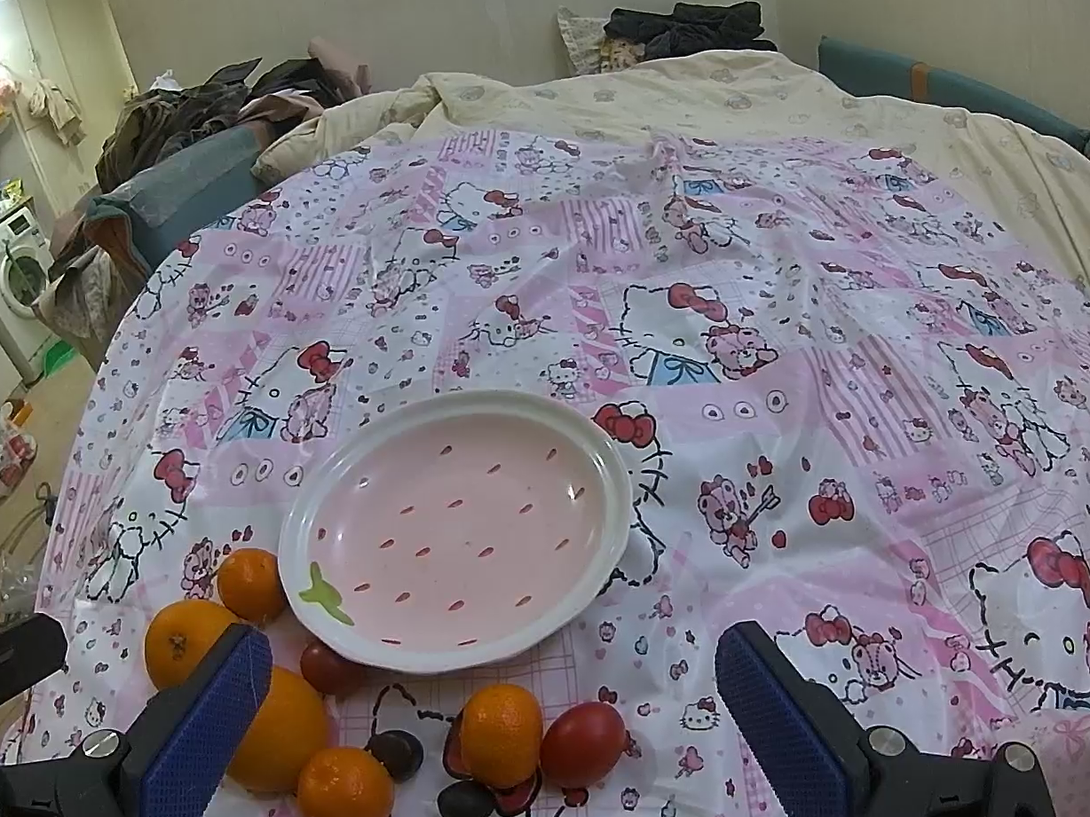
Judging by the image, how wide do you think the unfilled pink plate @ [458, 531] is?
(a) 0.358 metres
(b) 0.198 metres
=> (b)
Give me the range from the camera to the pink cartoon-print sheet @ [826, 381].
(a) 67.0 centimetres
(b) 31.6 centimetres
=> (b)
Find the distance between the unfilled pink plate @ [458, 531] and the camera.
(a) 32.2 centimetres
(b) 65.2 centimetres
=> (a)
